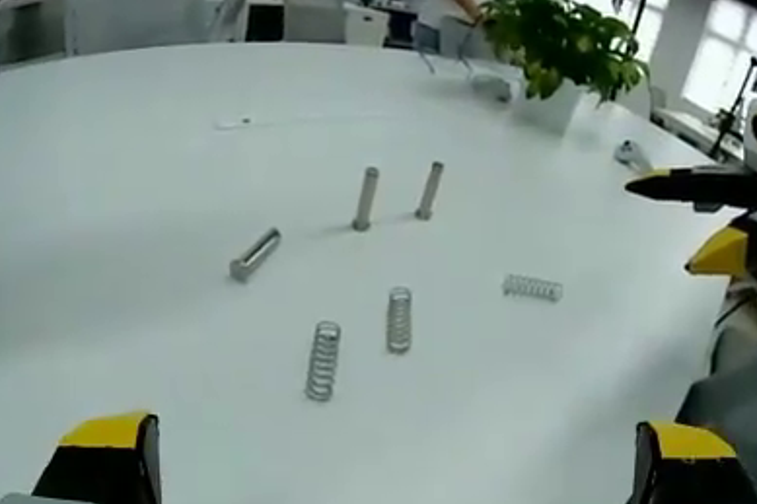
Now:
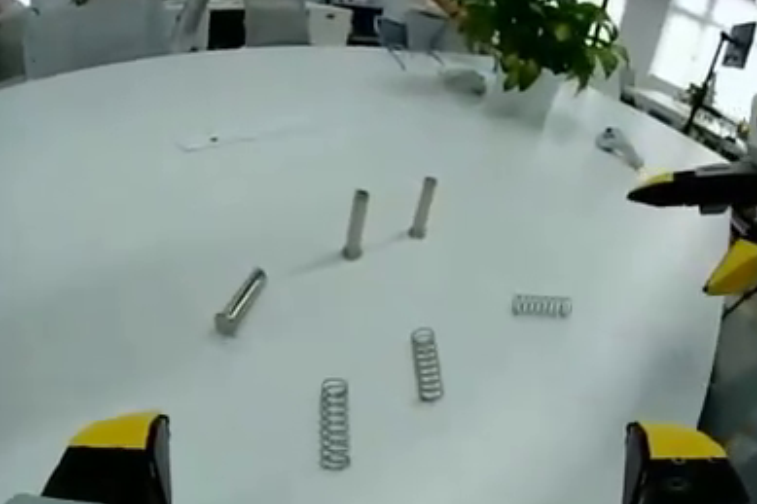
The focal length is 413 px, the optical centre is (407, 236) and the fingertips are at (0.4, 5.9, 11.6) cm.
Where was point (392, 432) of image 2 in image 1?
[378, 380]
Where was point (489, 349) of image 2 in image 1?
[477, 319]
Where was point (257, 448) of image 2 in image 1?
[252, 376]
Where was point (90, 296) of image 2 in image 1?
[117, 244]
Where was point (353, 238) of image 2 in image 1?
[362, 212]
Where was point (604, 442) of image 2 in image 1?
[579, 416]
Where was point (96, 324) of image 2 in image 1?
[120, 266]
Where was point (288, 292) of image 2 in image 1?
[298, 252]
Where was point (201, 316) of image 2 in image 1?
[217, 264]
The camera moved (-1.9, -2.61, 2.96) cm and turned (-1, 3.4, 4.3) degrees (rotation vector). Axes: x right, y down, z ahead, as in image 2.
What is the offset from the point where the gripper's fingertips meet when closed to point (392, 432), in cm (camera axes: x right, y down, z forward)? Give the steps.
Match in image 1: (378, 380)
Lens distortion: too large to triangulate
Estimated depth ≈ 21.5 cm
Right of the camera ≈ -0.8 cm
Down from the camera ≈ 11.1 cm
From the fingertips = (right, down, depth) - fingertips = (-0.8, 11.1, 21.5) - (0.4, 5.9, 11.6) = (-1.2, 5.2, 9.9) cm
Would the fingertips close on that exact spot? no
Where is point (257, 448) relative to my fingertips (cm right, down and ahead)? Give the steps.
Match in image 1: (252, 376)
Lens distortion: too large to triangulate
Estimated depth ≈ 18.8 cm
Right of the camera ≈ -7.9 cm
Down from the camera ≈ 11.2 cm
From the fingertips = (right, down, depth) - fingertips = (-7.9, 11.2, 18.8) - (0.4, 5.9, 11.6) = (-8.3, 5.3, 7.2) cm
Would the fingertips close on that exact spot? no
